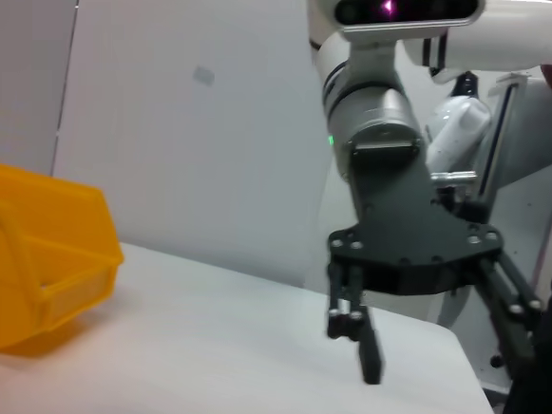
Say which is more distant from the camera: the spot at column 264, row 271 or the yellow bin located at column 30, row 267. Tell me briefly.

The spot at column 264, row 271 sits farther back.

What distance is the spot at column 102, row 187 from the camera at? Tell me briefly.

Roughly 85.3 centimetres.

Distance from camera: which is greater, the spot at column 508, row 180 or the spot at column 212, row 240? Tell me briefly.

The spot at column 508, row 180, I'd say.

